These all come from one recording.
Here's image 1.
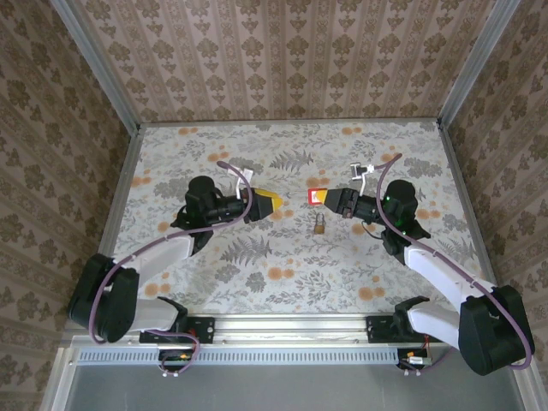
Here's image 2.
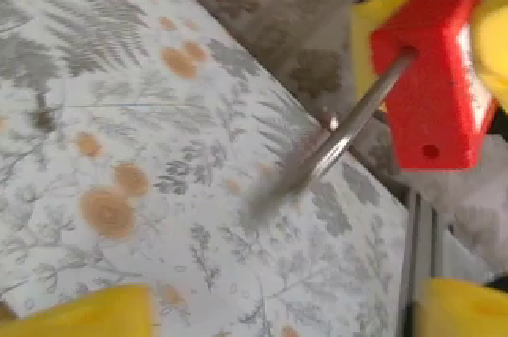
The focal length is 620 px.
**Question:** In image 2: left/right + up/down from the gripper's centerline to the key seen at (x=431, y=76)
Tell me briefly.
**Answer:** That's 3.6 cm to the right and 1.0 cm up.

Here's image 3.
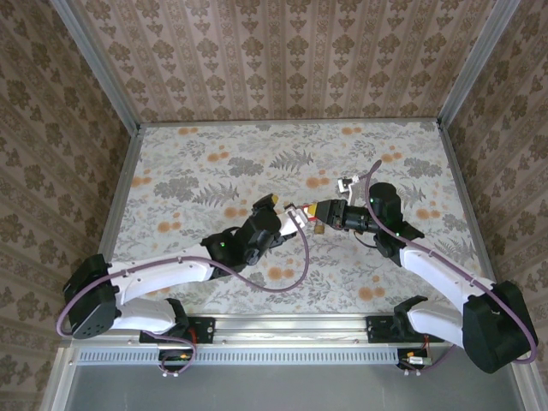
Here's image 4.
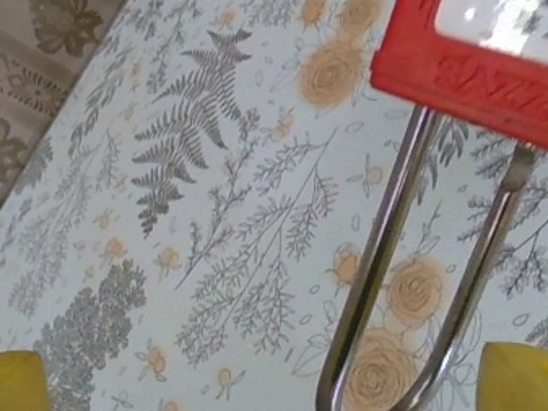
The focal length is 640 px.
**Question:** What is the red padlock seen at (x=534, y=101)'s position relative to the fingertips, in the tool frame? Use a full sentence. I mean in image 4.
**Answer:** Move 2.9 cm to the right, 4.7 cm up and 0.7 cm back.

